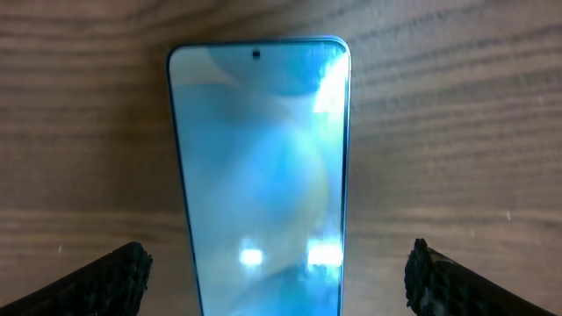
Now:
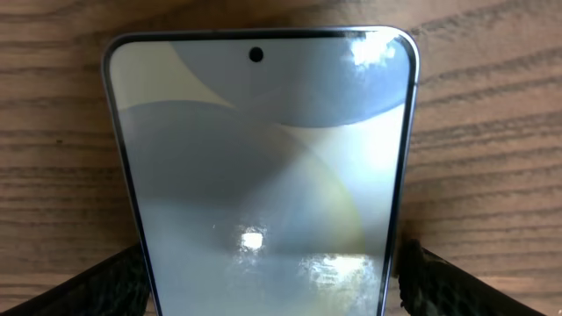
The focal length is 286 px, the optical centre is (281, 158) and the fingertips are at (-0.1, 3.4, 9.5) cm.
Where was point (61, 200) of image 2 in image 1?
[128, 156]
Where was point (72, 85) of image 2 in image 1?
[142, 76]
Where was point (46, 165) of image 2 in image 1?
[120, 131]
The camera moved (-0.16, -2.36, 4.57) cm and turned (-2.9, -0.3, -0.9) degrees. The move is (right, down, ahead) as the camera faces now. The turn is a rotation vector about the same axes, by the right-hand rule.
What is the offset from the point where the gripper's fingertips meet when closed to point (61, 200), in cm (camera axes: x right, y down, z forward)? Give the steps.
Match in image 1: (128, 156)
Lens distortion: small
Corrected for the turn = (128, 156) rotated by (2.9, 0.3, 0.9) degrees = (130, 139)
Shift in x = 130 - 61 = 69 px
Pixels from centre = 130 - 281 = -151 px
Depth = (focal length * move right - pixels from centre * move ahead) / shift = (286 * (-0.16) - (-151) * 4.57) / 69 = (-45.76 - (-690.07)) / 69 = 644.31 / 69 = 9.3 cm
Right of the camera = (x - centre x) * depth / focal length = (61 - 281) * 9.3 / 286 = -7.2 cm
Down from the camera = (y - centre y) * depth / focal length = (200 - 158) * 9.3 / 286 = 1.4 cm
From the fingertips = (right, down, depth) - fingertips = (-7.2, 1.4, 9.3) - (-0.1, 3.4, 9.5) = (-7.1, -2.0, -0.2) cm
If I closed now, would that point be between the fingertips? no
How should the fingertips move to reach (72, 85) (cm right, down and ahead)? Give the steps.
Match in image 1: (142, 76)
Lens distortion: small
Corrected for the turn = (142, 76) rotated by (2.9, 0.3, 0.9) degrees = (143, 58)
Shift in x = 143 - 72 = 71 px
Pixels from centre = 143 - 281 = -138 px
Depth = (focal length * move right - pixels from centre * move ahead) / shift = (286 * (-0.16) - (-138) * 4.57) / 71 = (-45.76 - (-630.66)) / 71 = 584.9 / 71 = 8.2 cm
Right of the camera = (x - centre x) * depth / focal length = (72 - 281) * 8.2 / 286 = -6.0 cm
Down from the camera = (y - centre y) * depth / focal length = (85 - 158) * 8.2 / 286 = -2.1 cm
From the fingertips = (right, down, depth) - fingertips = (-6.0, -2.1, 8.2) - (-0.1, 3.4, 9.5) = (-5.9, -5.5, -1.3) cm
If I closed now, would that point be between the fingertips? no
